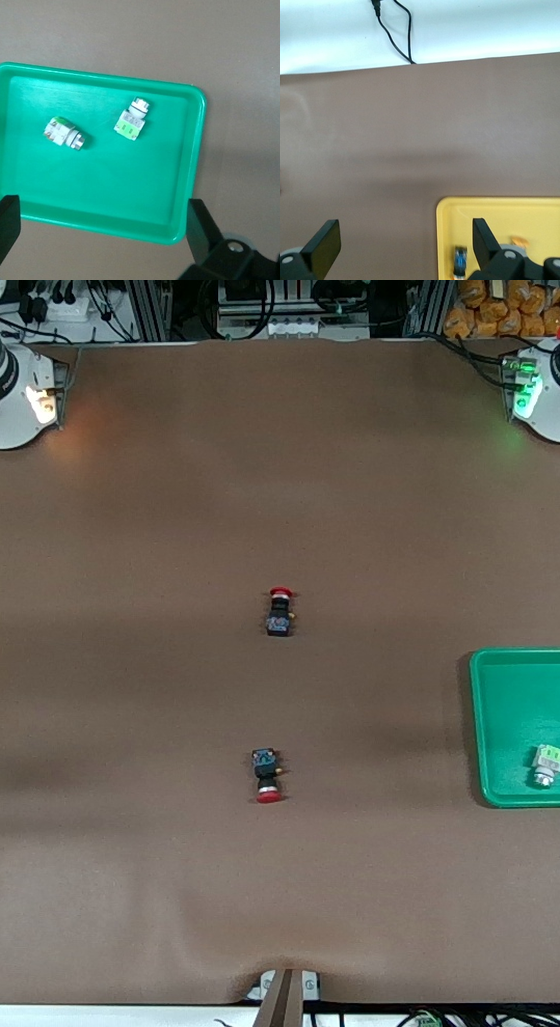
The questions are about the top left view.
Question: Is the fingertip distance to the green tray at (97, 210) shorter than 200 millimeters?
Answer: No

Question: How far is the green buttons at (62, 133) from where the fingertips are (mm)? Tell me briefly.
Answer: Approximately 283 millimeters.

